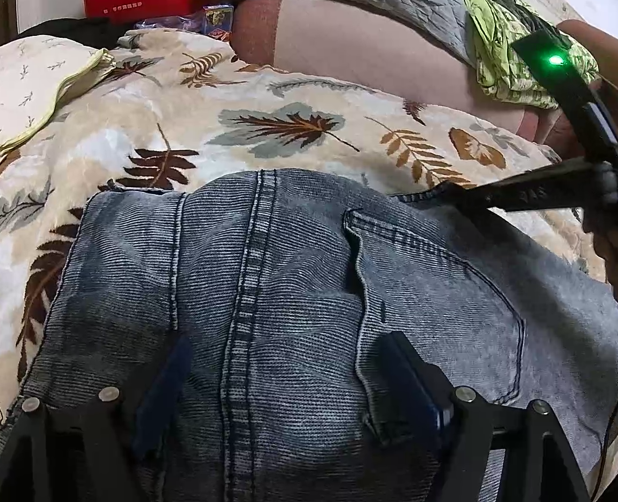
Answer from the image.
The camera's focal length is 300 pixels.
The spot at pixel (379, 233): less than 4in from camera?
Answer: No
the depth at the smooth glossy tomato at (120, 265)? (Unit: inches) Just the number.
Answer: Not in view
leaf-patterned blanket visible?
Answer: Yes
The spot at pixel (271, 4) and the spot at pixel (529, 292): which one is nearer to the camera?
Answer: spot at pixel (529, 292)
